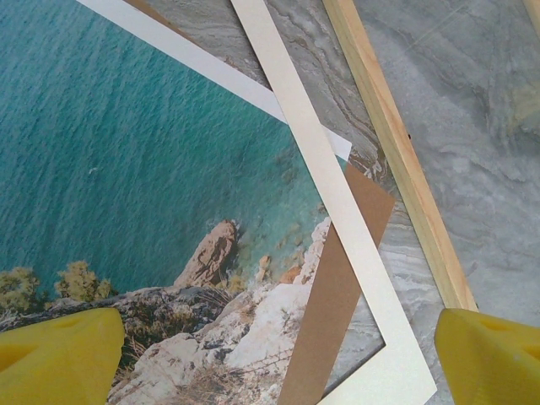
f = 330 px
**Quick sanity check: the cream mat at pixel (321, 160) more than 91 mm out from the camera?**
yes

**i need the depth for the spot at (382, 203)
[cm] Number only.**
24.1

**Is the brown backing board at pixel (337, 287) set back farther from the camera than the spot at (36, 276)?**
yes

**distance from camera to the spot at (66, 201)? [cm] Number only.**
15.7

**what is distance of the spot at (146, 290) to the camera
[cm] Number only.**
16.4

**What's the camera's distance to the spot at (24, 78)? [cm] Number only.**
16.0

